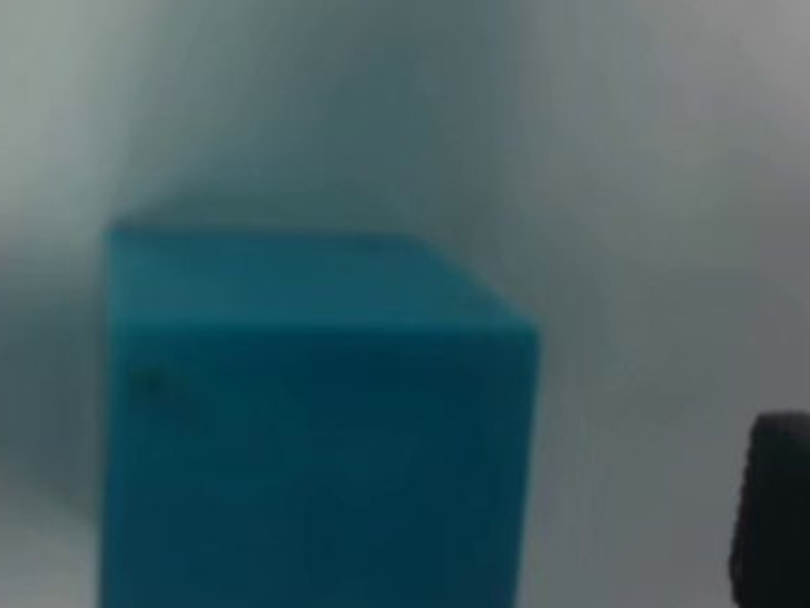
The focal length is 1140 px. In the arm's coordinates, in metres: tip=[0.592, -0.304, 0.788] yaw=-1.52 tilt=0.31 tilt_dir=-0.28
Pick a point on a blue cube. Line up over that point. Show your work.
Blue cube: pixel (315, 432)
Going straight down, the gripper lands at: (277, 481)
Offset right in the picture ≈ 0.001 m
Offset up in the picture ≈ 0.011 m
Picture right, in the arm's axes = (cos(yaw), sin(yaw)) = (cos(-1.52), sin(-1.52)) = (0.051, -0.999)
Picture up, in the arm's axes = (-sin(yaw), cos(yaw)) = (0.999, 0.051)
Move = offset right × picture right + offset up × picture up = 0.001 × (0.051, -0.999) + 0.011 × (0.999, 0.051) = (0.011, 0.000) m
Goal = tip + move = (0.592, -0.304) + (0.011, 0.000) = (0.603, -0.304) m
Distance to move = √(0.011² + 0.000²) = 0.011 m
Lined up to begin with (within 0.02 m)? 0.011 < 0.02, so yes
